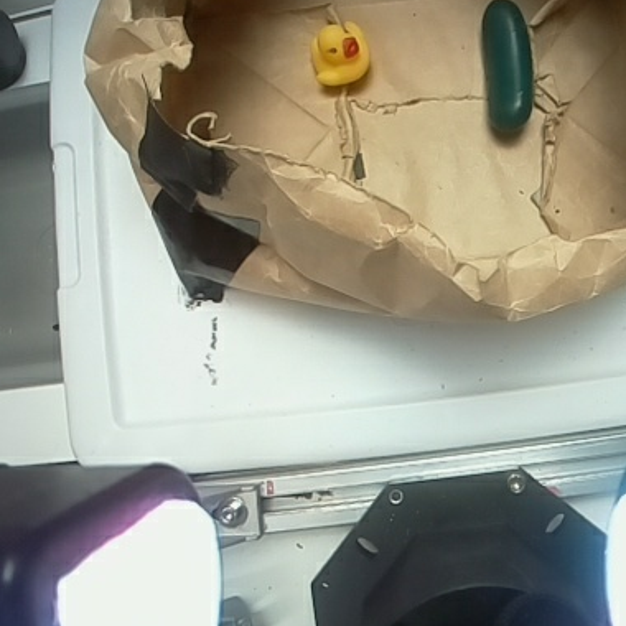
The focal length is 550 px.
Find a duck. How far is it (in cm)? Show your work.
Location: (341, 53)
Opposite edges: (341, 23), (341, 88)
Apparent span = 88 - 23 = 65 px
Physical span ≈ 3.3 cm
Depth = focal length · physical span / apparent span = 550 · 3.3 / 65 = 27.9 cm
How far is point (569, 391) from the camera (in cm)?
28.7
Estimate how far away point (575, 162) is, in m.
0.29
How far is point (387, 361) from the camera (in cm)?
29.2
